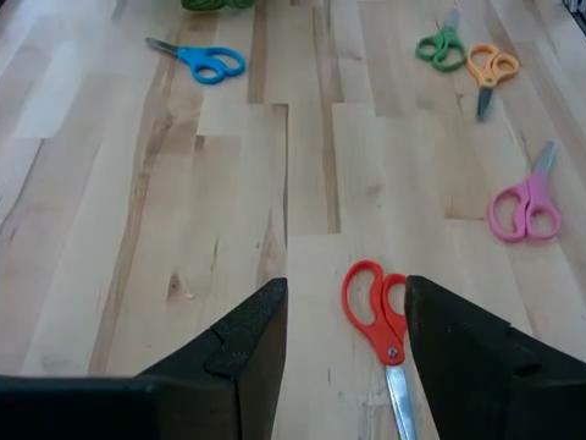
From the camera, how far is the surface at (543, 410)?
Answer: around 5.0 centimeters
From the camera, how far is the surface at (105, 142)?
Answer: around 37.9 centimeters
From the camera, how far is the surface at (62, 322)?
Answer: around 28.2 centimeters
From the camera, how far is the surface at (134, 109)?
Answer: around 40.3 centimeters
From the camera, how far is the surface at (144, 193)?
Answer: around 34.5 centimeters
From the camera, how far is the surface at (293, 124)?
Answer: around 38.8 centimeters
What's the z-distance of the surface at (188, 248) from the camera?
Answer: around 31.4 centimeters
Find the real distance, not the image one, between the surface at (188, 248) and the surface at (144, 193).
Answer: around 7.1 centimeters
